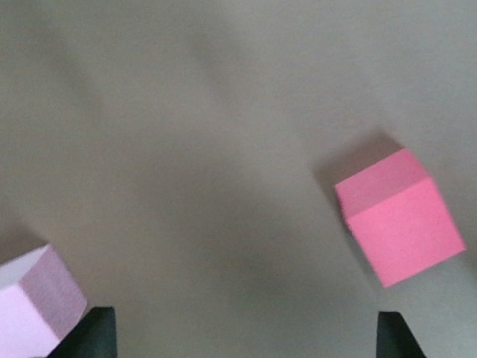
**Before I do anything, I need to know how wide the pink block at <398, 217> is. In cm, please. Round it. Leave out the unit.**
6

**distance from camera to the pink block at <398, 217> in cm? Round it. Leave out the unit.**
28

